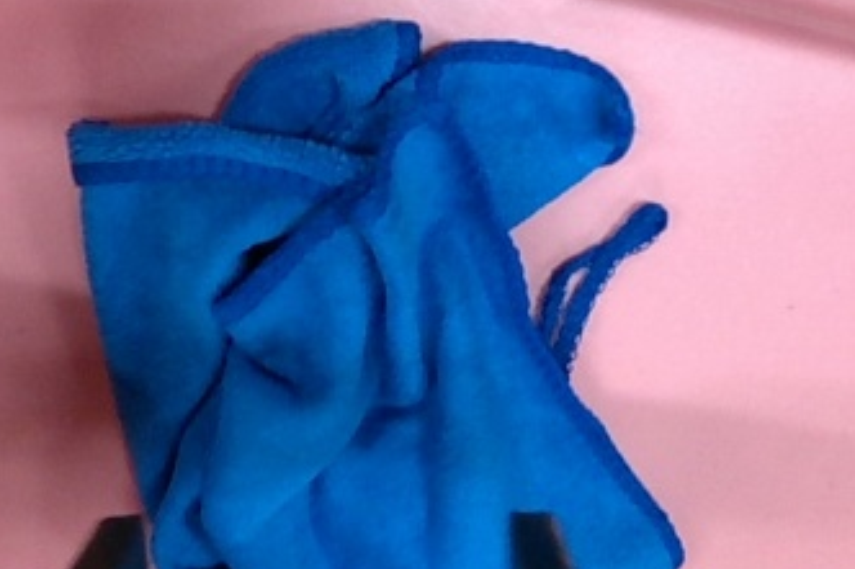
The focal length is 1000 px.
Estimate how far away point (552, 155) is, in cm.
22.9
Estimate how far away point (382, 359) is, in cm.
21.8
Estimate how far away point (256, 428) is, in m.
0.218
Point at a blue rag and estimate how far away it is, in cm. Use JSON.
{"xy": [338, 374], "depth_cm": 21.4}
